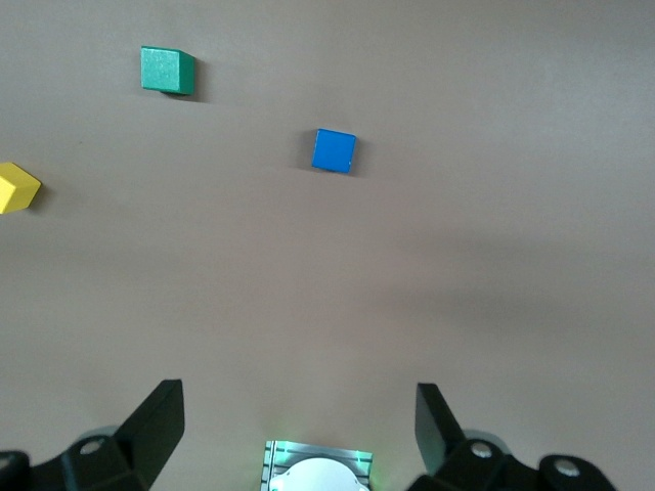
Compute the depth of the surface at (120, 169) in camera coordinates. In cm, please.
That's 57.6 cm.
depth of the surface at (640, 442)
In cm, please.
Estimated at 70.6 cm.
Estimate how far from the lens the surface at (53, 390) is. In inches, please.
I'd estimate 27.3 in.
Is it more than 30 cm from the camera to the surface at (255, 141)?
Yes.
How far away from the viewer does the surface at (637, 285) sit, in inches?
The surface at (637, 285) sits about 24.3 in away.
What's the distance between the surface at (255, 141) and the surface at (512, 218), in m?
Estimated: 0.394 m.
